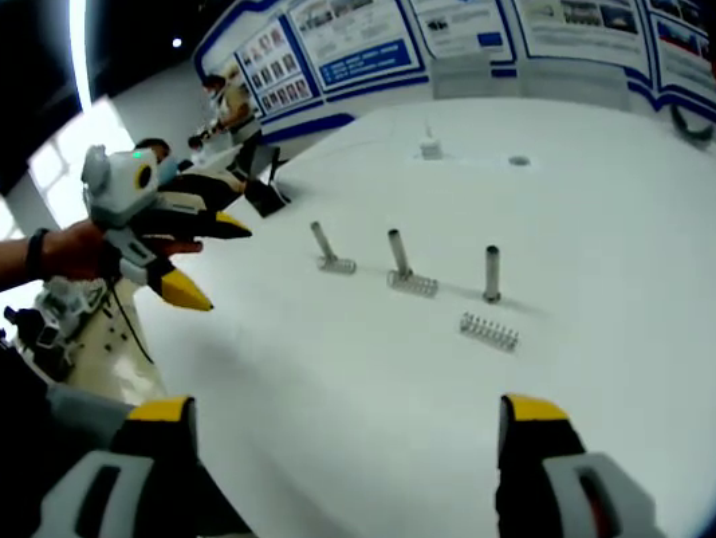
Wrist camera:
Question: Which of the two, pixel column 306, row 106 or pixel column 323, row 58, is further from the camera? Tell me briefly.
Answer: It would be pixel column 306, row 106.

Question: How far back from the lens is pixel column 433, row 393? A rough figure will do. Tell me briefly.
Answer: About 194mm from the camera.

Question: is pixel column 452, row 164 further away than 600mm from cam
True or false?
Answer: False

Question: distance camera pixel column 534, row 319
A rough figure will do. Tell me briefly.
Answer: Somewhere near 206mm.

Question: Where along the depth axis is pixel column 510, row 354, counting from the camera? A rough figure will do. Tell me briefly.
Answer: Roughly 193mm from the viewpoint.

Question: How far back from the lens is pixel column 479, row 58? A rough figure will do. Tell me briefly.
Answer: Roughly 1329mm from the viewpoint.

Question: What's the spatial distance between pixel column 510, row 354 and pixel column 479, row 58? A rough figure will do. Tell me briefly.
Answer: Just about 1955mm.

